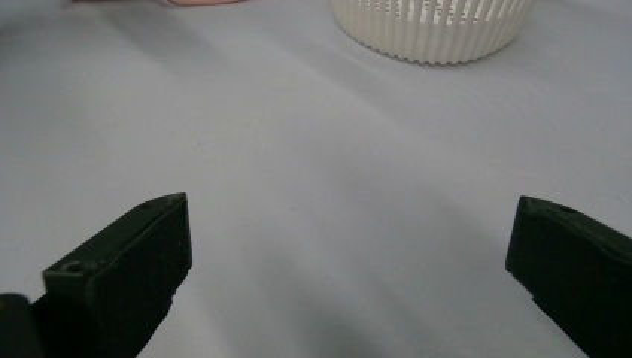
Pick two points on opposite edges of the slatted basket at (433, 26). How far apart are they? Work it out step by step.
Physical size ≈ 11.9 cm
Edge pixels: (345, 32), (517, 32)
Apparent size = 517 - 345 = 172 px
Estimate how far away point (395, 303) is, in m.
0.136
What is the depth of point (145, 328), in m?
0.066
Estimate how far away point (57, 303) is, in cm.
5.6
